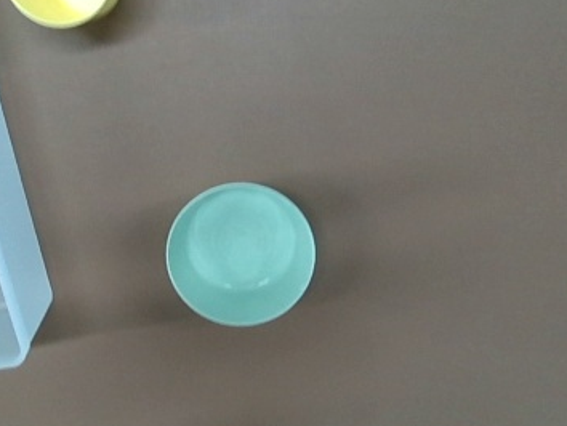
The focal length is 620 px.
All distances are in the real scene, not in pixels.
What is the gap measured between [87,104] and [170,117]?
70mm

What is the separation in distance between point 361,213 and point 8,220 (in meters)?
0.289

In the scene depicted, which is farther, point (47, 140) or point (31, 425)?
point (31, 425)

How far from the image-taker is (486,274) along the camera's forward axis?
564 millimetres

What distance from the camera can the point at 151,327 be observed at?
1.829 ft

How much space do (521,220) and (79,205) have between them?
382 millimetres

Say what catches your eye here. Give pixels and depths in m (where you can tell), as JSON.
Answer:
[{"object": "small pale mint-green bowl", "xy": [239, 253], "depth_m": 0.546}, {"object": "clear plastic bin", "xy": [2, 205]}]

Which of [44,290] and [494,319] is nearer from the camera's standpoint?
[44,290]

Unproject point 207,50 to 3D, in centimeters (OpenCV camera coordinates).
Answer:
(-6.2, -13.1, 50.0)

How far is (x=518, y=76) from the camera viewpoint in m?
0.521

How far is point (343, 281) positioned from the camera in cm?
55.7

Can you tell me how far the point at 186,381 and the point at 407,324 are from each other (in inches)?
8.28

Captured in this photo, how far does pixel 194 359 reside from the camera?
568 millimetres

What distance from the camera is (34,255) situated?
0.511 m

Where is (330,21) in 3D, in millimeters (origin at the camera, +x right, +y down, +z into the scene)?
(36, -152, 501)

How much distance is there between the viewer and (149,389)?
573mm

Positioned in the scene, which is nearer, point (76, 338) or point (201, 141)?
point (201, 141)

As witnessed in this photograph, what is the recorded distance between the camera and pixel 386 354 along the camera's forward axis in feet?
1.896
